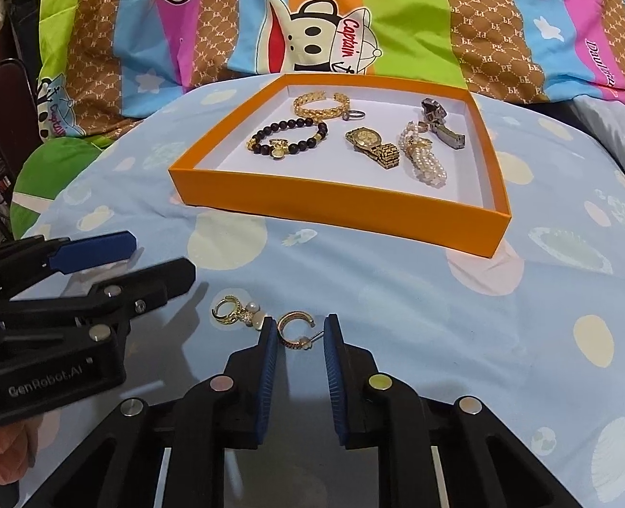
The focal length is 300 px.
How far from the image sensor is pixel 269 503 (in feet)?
0.266

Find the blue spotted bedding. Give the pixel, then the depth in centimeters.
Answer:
(444, 315), 12.6 centimeters

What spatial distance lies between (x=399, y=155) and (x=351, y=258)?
0.101m

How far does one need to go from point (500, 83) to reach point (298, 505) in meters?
0.534

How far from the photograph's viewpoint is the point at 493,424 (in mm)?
53

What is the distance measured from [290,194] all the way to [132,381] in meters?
0.130

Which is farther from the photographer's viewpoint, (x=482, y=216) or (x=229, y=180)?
(x=229, y=180)

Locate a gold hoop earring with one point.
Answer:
(287,339)

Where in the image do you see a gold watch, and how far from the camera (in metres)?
(372,145), 0.214 metres

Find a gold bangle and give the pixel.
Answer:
[322,104]

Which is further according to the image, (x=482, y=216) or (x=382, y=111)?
(x=382, y=111)

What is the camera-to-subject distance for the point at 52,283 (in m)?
0.165

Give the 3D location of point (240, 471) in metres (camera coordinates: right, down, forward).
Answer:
(-0.027, 0.085, 0.090)

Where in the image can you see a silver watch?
(441, 123)

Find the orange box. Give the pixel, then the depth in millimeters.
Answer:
(324,205), 158 millimeters

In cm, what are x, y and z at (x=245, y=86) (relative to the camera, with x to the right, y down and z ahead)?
(-9.5, -24.3, 37.2)

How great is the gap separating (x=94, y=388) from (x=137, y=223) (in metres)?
0.160

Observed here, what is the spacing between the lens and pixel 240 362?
0.283 feet

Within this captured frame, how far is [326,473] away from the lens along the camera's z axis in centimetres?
8.8

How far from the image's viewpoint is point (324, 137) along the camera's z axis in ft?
0.780

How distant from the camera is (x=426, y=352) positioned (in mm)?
116

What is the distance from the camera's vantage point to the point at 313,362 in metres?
0.120
